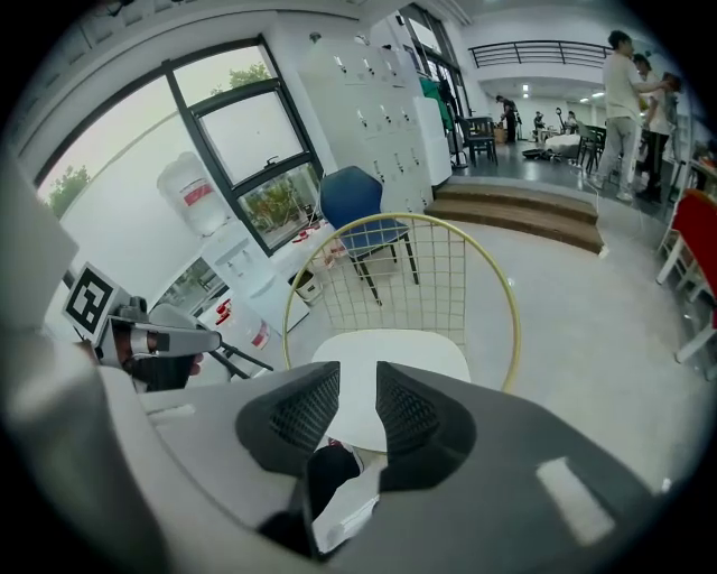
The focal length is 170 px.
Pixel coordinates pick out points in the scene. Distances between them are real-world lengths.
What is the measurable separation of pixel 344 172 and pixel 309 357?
1250 millimetres

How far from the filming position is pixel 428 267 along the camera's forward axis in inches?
49.35

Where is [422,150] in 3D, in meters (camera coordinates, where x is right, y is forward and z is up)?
(0.679, 1.462, 1.383)

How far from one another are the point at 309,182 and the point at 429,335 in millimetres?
1874

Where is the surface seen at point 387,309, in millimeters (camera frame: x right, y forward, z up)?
(188, 1096, -183)

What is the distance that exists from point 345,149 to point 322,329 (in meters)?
1.442

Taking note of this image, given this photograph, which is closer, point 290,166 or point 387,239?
point 387,239

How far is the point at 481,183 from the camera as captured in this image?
1627mm

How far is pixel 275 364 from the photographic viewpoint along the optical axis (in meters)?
1.056

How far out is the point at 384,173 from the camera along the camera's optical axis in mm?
1265

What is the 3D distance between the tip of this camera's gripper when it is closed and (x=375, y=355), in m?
0.352

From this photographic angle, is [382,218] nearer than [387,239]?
Yes

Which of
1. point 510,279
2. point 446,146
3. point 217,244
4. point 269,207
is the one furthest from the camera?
point 446,146

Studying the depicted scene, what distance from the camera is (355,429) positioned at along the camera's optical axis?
0.982 feet

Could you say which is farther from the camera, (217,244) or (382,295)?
(382,295)

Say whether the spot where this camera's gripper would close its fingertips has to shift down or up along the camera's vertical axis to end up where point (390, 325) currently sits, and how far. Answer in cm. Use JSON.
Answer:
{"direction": "down", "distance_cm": 21.1}

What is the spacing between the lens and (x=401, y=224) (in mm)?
1003

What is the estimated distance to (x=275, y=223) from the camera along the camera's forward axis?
1548mm

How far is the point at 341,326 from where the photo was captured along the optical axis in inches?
44.05

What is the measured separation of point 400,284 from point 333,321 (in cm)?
55.5

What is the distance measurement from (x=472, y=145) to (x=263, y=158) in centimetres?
294.9

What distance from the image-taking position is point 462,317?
0.872 metres

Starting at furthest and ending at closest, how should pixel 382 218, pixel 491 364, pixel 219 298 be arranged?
1. pixel 219 298
2. pixel 491 364
3. pixel 382 218

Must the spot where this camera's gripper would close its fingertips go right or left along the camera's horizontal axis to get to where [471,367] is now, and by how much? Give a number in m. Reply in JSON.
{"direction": "right", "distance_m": 0.544}

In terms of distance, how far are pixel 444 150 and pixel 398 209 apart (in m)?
1.126

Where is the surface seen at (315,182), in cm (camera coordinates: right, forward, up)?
(-47.0, 167.2, 109.3)

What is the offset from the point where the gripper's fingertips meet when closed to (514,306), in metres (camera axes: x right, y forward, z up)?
(0.282, 0.129, 0.010)
